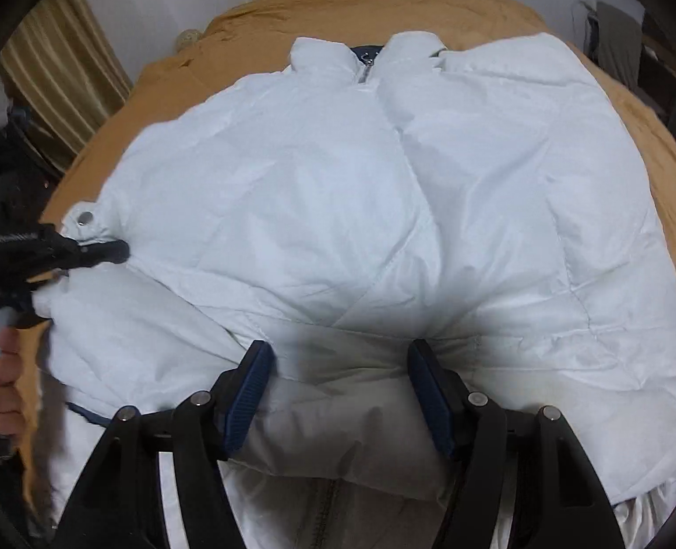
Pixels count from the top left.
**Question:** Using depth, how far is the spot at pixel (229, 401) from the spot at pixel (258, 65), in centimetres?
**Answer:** 62.2 cm.

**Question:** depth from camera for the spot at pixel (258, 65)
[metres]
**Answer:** 0.435 m.

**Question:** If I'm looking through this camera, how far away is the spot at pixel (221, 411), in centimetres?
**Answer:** 7.2 cm.

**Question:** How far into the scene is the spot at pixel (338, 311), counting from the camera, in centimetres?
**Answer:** 11.9 cm.

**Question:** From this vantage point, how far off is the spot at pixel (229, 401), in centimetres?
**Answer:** 7.6 cm.

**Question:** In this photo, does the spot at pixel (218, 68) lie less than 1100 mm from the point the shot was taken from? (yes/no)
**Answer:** Yes.

